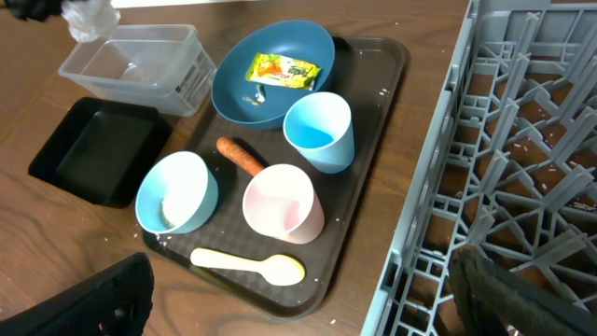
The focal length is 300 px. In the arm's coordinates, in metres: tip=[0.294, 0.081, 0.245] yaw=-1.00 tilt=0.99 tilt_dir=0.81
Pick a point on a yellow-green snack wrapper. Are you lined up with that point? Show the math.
Yellow-green snack wrapper: pixel (276, 70)
Going straight down, the gripper lands at: (369, 312)
Error right in the image ≈ -0.113 m
Error up in the image ≈ 0.348 m
Image right, in the arm's axes = (cos(yaw), sin(yaw)) = (cos(-1.00), sin(-1.00)) = (0.540, -0.841)
Image up, in the arm's axes = (-sin(yaw), cos(yaw)) = (0.841, 0.540)
Move = error right * image right + error up * image up = -0.113 * (0.540, -0.841) + 0.348 * (0.841, 0.540) = (0.232, 0.283) m
Goal = tip + move = (0.294, 0.081) + (0.232, 0.283) = (0.526, 0.364) m
Length of the move = sqrt(0.232^2 + 0.283^2) = 0.366 m
Lined up (within 0.02 m)? 0.366 >= 0.02, so no
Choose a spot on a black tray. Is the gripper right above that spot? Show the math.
Black tray: pixel (371, 59)
Going straight down, the gripper lands at: (369, 312)
Error right in the image ≈ 0.030 m
Error up in the image ≈ 0.349 m
Image right, in the arm's axes = (cos(yaw), sin(yaw)) = (cos(-1.00), sin(-1.00)) = (0.540, -0.841)
Image up, in the arm's axes = (-sin(yaw), cos(yaw)) = (0.841, 0.540)
Move = error right * image right + error up * image up = 0.030 * (0.540, -0.841) + 0.349 * (0.841, 0.540) = (0.310, 0.163) m
Goal = tip + move = (0.294, 0.081) + (0.310, 0.163) = (0.604, 0.244) m
Length of the move = sqrt(0.310^2 + 0.163^2) = 0.350 m
Lined up (within 0.02 m)? 0.350 >= 0.02, so no
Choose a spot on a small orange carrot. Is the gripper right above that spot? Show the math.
Small orange carrot: pixel (229, 148)
Going straight down, the gripper lands at: (369, 312)
Error right in the image ≈ -0.187 m
Error up in the image ≈ 0.223 m
Image right, in the arm's axes = (cos(yaw), sin(yaw)) = (cos(-1.00), sin(-1.00)) = (0.540, -0.841)
Image up, in the arm's axes = (-sin(yaw), cos(yaw)) = (0.841, 0.540)
Move = error right * image right + error up * image up = -0.187 * (0.540, -0.841) + 0.223 * (0.841, 0.540) = (0.087, 0.278) m
Goal = tip + move = (0.294, 0.081) + (0.087, 0.278) = (0.381, 0.359) m
Length of the move = sqrt(0.087^2 + 0.278^2) = 0.291 m
Lined up (within 0.02 m)? 0.291 >= 0.02, so no
